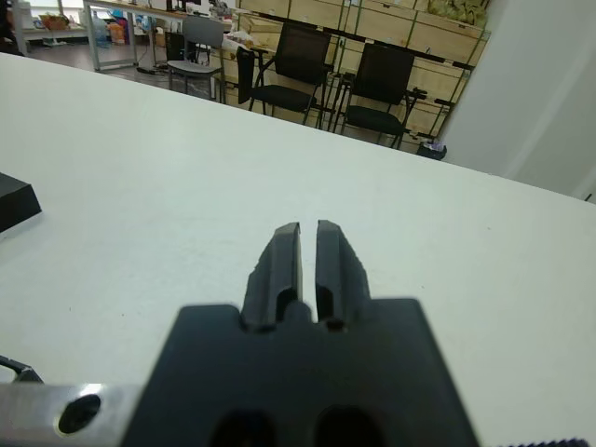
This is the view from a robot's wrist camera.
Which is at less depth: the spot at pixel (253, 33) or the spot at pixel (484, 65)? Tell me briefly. Going with the spot at pixel (484, 65).
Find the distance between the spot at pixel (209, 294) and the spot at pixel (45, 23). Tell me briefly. Roughly 464 centimetres in a straight line.
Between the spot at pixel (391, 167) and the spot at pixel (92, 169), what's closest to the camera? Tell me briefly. The nearer one is the spot at pixel (92, 169).
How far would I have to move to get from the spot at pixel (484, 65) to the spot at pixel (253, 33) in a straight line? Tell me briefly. Around 178 centimetres, point to point.
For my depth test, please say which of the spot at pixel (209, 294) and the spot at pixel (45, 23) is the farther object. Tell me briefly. The more distant is the spot at pixel (45, 23).
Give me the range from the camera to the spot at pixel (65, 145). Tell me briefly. It's about 32 centimetres away.
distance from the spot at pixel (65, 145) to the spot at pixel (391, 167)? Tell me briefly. Approximately 46 centimetres.
